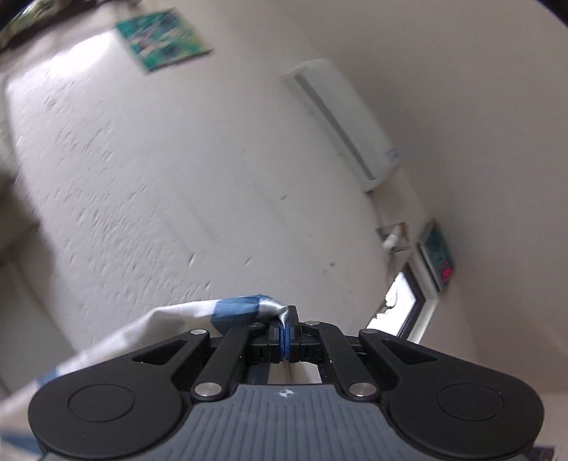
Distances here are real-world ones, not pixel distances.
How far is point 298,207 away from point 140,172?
2.300 ft

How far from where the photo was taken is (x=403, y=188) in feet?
5.316

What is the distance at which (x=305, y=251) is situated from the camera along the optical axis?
3.814ft

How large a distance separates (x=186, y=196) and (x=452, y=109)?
1.491 meters

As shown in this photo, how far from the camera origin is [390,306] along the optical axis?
4.694 ft

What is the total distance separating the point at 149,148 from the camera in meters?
0.912

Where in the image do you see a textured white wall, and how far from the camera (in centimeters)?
(178, 177), 95.4 centimeters

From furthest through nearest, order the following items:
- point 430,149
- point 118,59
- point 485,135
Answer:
point 430,149, point 485,135, point 118,59

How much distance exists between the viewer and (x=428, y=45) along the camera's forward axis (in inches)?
39.97

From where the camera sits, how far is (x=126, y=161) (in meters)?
0.862

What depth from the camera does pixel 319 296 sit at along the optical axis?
1156 millimetres

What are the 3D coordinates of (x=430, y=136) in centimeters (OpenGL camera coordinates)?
(88.1, 69.4, -137.1)

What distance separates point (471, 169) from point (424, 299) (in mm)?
945

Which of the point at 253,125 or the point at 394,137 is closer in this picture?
the point at 253,125

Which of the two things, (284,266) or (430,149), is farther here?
(430,149)

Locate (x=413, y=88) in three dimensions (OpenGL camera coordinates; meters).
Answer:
(0.754, 0.968, -1.258)

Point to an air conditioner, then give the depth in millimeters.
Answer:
(341, 121), 1331 millimeters

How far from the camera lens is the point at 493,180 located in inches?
47.23

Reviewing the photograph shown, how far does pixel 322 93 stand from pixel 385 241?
905mm

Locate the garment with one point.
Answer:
(199, 319)
